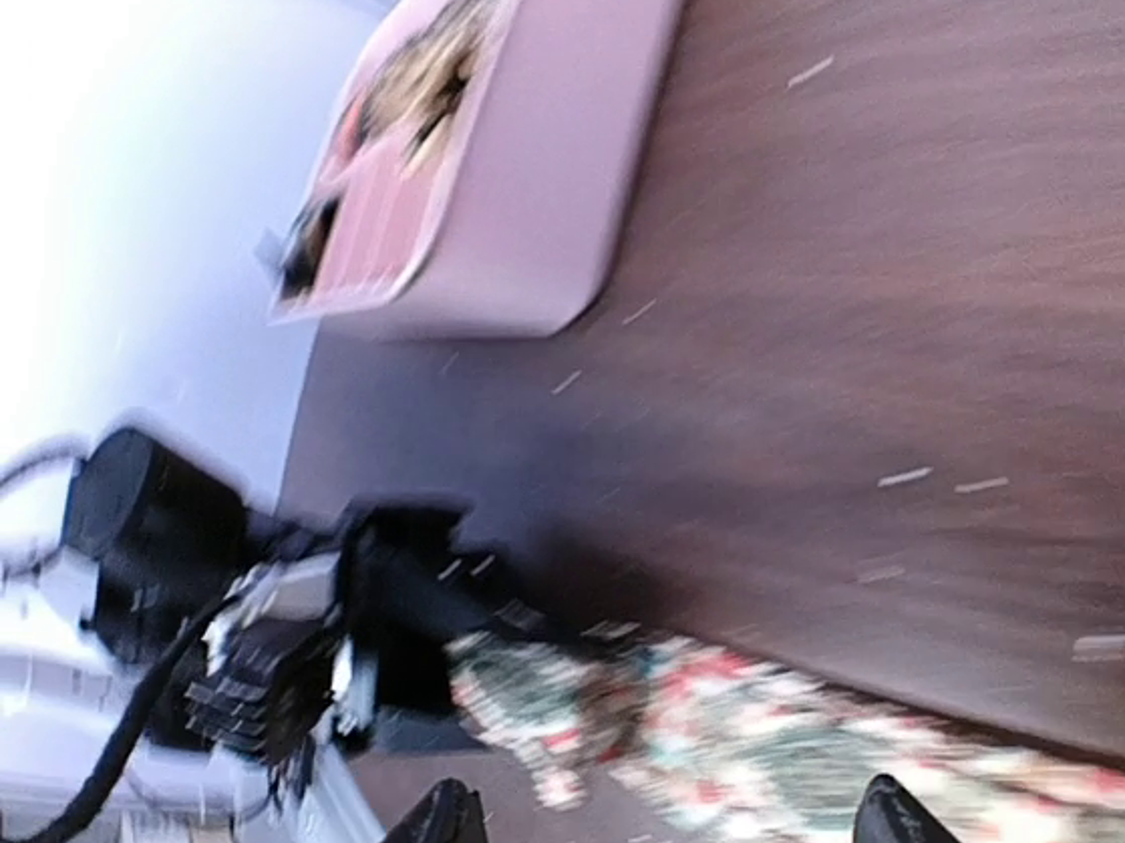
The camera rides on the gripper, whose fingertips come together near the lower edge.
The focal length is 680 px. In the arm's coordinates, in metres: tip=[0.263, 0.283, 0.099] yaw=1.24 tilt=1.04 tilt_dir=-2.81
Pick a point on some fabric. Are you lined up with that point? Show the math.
Fabric: pixel (753, 755)
Spot straight below the gripper: (918, 749)
Offset right in the picture ≈ -0.049 m
Offset up in the picture ≈ -0.001 m
Picture right, in the arm's axes = (cos(yaw), sin(yaw)) = (cos(1.24), sin(1.24)) = (0.325, 0.946)
Picture up, in the arm's axes = (-sin(yaw), cos(yaw)) = (-0.946, 0.325)
Move = offset right × picture right + offset up × picture up = -0.049 × (0.325, 0.946) + (-0.001) × (-0.946, 0.325) = (-0.015, -0.047) m
Target = tip + move = (0.263, 0.283) + (-0.015, -0.047) = (0.248, 0.236) m
Length of the move = √((-0.015)² + (-0.047)²) = 0.049 m
Lined up (within 0.02 m)? 0.049 ≥ 0.02, so no
